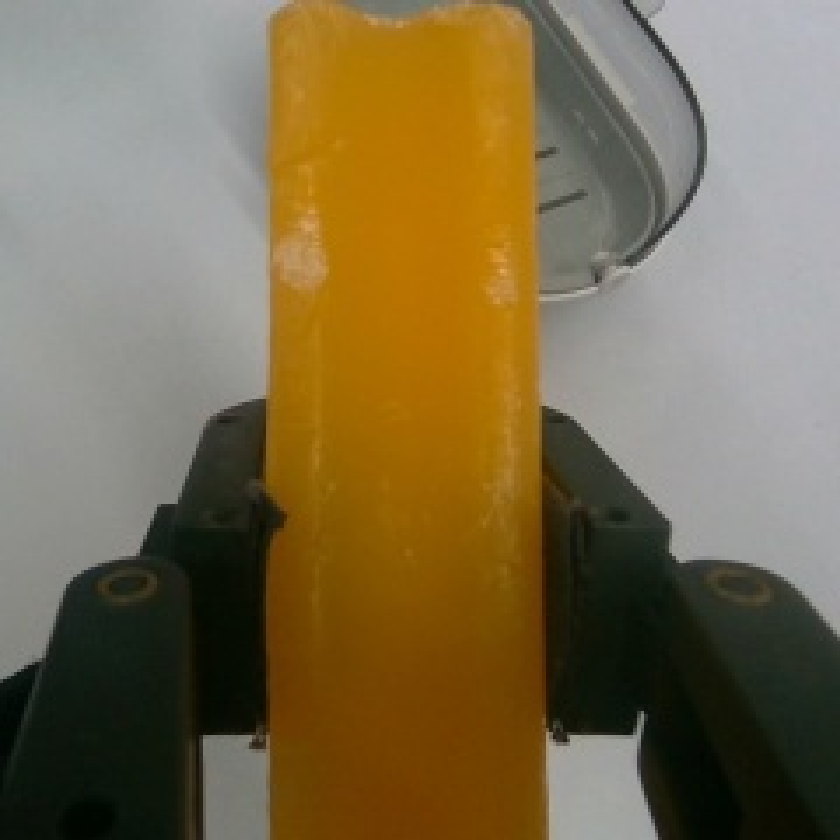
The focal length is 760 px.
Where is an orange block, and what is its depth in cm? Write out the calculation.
Location: (400, 421)
Opposite edges: (271, 420), (537, 420)
Apparent size = 537 − 271 = 266 px
Real size ≈ 2.9 cm
Distance = focal length × real size ÷ apparent size = 760 × 2.9 ÷ 266 = 8.3 cm
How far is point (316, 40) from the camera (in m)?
0.09
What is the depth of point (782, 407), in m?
0.24
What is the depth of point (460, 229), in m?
0.08
